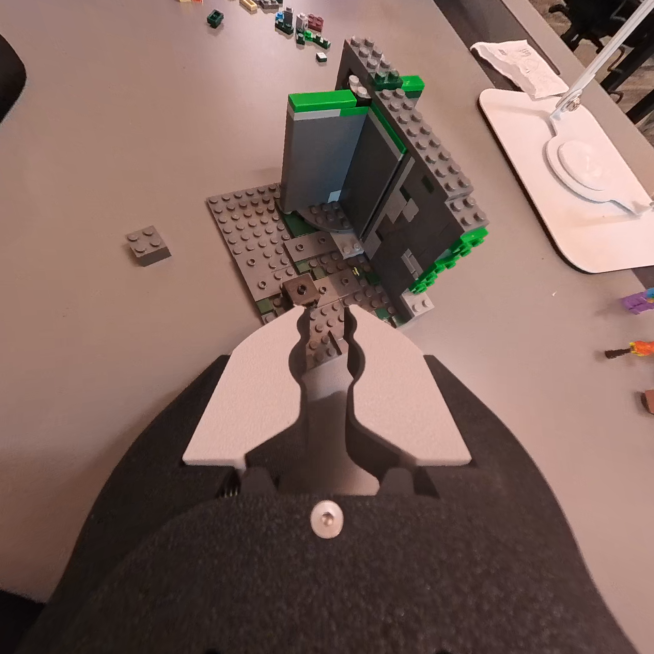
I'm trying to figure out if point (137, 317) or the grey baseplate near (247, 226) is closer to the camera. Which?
point (137, 317)
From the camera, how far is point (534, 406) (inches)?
7.1
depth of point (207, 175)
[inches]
7.3
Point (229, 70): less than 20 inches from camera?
Yes.
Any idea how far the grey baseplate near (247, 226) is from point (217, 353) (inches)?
3.3
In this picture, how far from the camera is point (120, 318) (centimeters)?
14.4
